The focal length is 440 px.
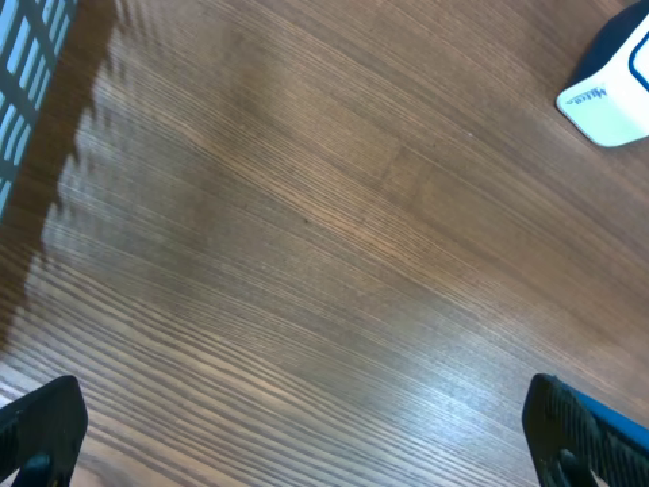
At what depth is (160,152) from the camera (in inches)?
12.99

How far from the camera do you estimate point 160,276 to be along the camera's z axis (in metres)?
0.330

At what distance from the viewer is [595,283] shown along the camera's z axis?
473 mm

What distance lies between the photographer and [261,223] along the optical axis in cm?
35.6

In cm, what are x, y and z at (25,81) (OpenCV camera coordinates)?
(-15.8, -8.5, 22.3)

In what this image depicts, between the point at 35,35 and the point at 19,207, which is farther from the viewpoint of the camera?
the point at 19,207

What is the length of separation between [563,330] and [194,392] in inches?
14.51

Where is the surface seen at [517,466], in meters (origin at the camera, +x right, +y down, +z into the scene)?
(0.190, 0.220, 0.438)

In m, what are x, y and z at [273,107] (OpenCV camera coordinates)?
(-0.042, -0.112, 0.360)

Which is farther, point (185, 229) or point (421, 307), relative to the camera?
point (421, 307)

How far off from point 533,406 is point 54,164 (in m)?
0.332

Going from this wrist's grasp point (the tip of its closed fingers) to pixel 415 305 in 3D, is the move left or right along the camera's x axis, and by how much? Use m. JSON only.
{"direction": "right", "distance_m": 0.087}

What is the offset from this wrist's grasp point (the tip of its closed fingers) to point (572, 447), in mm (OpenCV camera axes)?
(50, 3, -14)

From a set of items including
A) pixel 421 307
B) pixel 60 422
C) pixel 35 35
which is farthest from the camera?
pixel 421 307

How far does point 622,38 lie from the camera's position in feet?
1.334

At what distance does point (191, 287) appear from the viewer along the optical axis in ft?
1.107

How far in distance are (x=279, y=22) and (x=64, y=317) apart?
0.286m

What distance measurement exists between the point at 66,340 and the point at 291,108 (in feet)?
0.814

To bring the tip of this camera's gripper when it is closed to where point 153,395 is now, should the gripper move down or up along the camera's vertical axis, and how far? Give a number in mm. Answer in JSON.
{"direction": "down", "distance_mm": 82}

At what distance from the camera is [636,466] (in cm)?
6.5

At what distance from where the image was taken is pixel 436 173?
0.409 m

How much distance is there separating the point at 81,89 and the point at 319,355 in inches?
10.89

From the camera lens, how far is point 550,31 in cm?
45.5

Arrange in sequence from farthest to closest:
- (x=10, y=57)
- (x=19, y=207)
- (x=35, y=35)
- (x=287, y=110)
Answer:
(x=287, y=110)
(x=19, y=207)
(x=35, y=35)
(x=10, y=57)

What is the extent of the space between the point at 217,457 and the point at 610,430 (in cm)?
33.4

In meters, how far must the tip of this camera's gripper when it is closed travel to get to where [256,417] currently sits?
0.285

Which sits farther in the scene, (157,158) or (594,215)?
(594,215)
